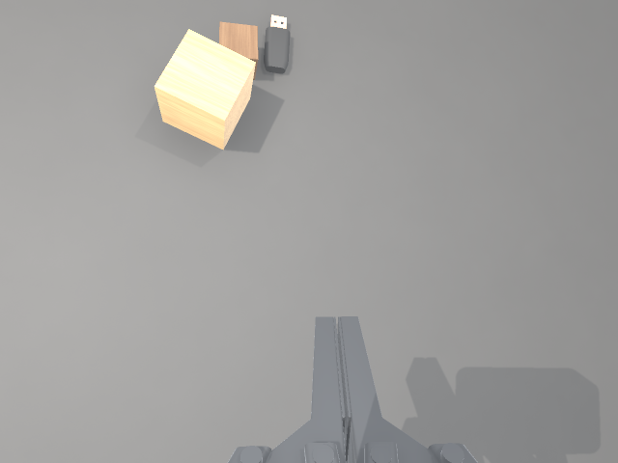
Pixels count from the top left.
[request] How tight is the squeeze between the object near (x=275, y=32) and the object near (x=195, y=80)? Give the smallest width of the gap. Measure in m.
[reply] 0.025 m.
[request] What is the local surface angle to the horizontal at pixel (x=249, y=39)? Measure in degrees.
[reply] 0°.
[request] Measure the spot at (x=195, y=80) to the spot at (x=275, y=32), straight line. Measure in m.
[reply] 0.094 m.
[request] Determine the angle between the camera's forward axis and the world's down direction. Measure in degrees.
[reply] 17°.
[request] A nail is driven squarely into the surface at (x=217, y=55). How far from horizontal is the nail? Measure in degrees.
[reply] 90°.
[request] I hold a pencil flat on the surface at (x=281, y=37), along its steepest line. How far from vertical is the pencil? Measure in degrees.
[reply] 88°.
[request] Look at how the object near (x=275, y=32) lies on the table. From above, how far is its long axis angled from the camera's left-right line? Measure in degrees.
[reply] 87°.
